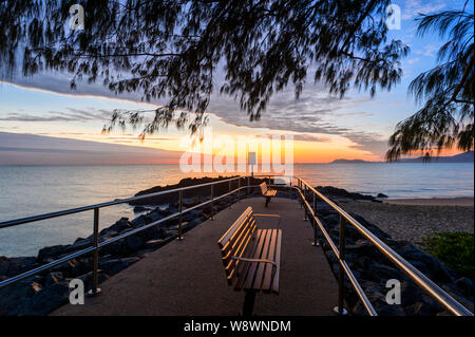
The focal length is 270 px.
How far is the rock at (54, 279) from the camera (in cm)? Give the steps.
Endpoints: (45, 278), (64, 278)
Real size ≈ 31.0 cm
Apparent size = 64 - 45 = 19 px
Depth = focal length * real size / apparent size = 270 * 31.0 / 19 = 440.5 cm
